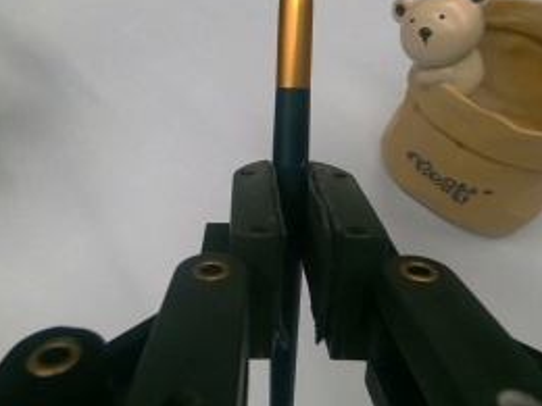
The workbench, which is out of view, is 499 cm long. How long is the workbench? 499 cm
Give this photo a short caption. Gripper holding a dark, gold-ended stick near a bear pot
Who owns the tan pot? The photo doesn't show who owns it.
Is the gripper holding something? Yes, a thin stick.
Give me the direct distance from the cup at 532,150 to the pen at 292,98. A rough figure will do. Answer in a sentence. The cup at 532,150 and the pen at 292,98 are 4 inches apart.
Does the spot at 467,230 appear deeper in the image than the spot at 407,315? Answer yes or no. Yes.
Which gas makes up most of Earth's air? Nitrogen
I need to know which of the pen at 292,98 and the cup at 532,150 is farther from the camera. Answer in a sentence. For the pen at 292,98 versus the cup at 532,150, the deeper object is the cup.
How far into the scene is the spot at 372,175, counting from the camera? A rough figure will do. Answer in a sentence. Judging by eye, the spot at 372,175 is 10 inches from the camera.
